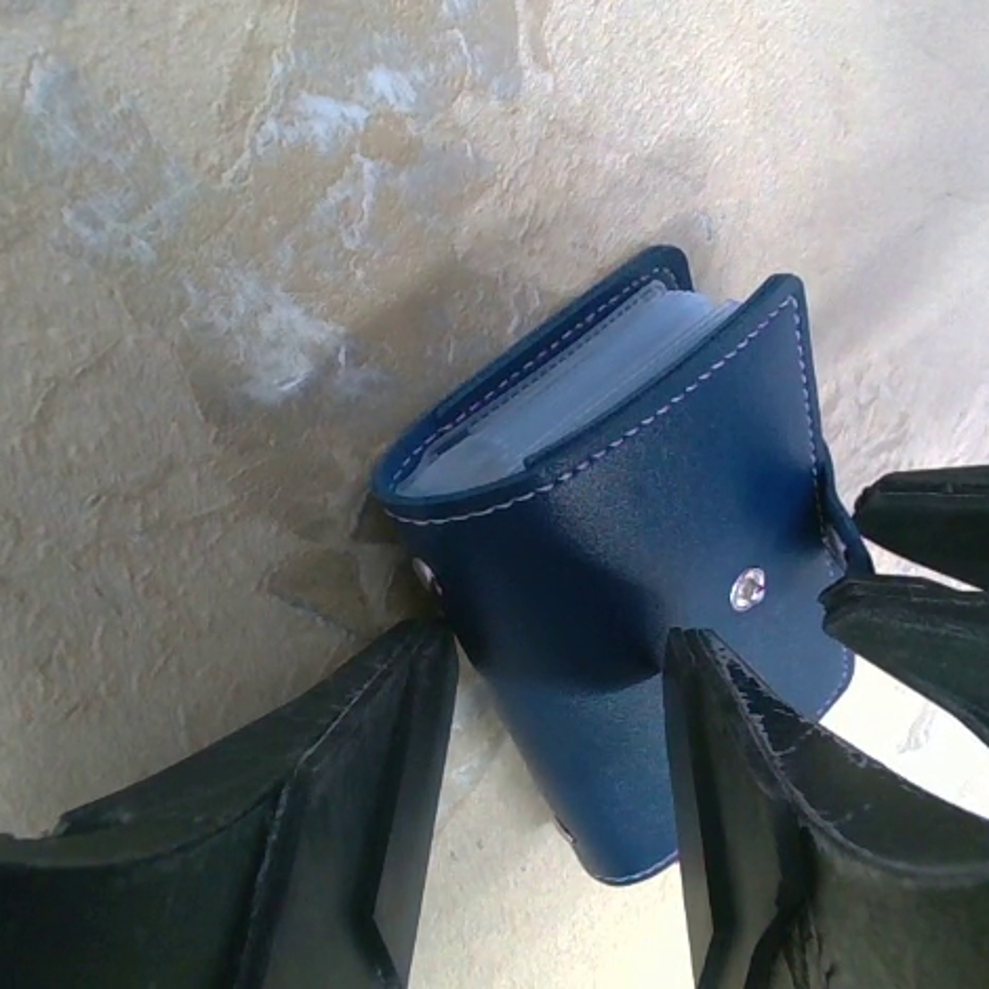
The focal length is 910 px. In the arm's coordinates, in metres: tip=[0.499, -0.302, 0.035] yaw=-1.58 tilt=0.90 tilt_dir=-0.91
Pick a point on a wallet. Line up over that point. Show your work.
Wallet: at (607, 495)
Spot straight below the gripper: (559, 637)
Offset right in the picture ≈ 0.001 m
Offset up in the picture ≈ 0.027 m
Picture right, in the arm's axes = (cos(yaw), sin(yaw)) = (cos(-1.58), sin(-1.58)) = (-0.009, -1.000)
Picture up, in the arm's axes = (-sin(yaw), cos(yaw)) = (1.000, -0.009)
Move = offset right × picture right + offset up × picture up = 0.001 × (-0.009, -1.000) + 0.027 × (1.000, -0.009) = (0.027, -0.001) m
Target = tip + move = (0.499, -0.302) + (0.027, -0.001) = (0.526, -0.303) m
Distance to move = √(0.027² + (-0.001)²) = 0.027 m
Lined up before the move (within 0.02 m)? 0.027 ≥ 0.02, so no
